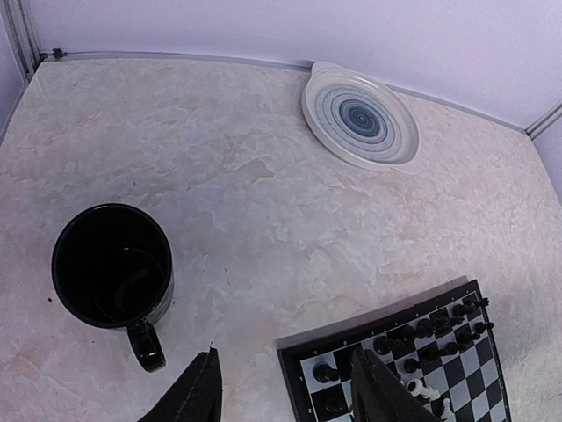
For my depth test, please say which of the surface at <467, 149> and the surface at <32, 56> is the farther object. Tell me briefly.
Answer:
The surface at <467, 149>.
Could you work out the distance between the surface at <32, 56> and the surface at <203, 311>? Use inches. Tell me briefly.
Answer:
Approximately 18.5 in.
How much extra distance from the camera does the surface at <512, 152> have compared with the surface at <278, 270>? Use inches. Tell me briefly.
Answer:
I'd say 10.4 in.
